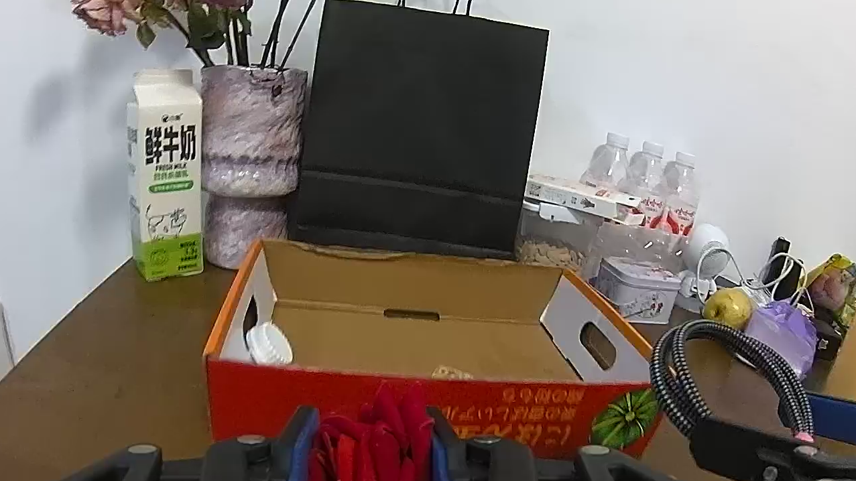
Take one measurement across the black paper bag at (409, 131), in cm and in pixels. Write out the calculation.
Real span ≈ 25.2 cm
Edges: (305, 115), (531, 150)
Span in the image = √((531 - 305)² + (150 - 115)²) = 229 px
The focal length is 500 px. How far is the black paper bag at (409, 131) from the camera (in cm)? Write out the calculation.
Distance = focal length · real span / span in the image = 500 · 25.2 / 229 = 55.0 cm
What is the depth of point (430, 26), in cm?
48.2
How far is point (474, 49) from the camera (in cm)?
48.5
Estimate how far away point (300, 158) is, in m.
0.56
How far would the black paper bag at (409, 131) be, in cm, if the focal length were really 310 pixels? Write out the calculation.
Distance = focal length · real span / span in the image = 310 · 25.2 / 229 = 34.1 cm
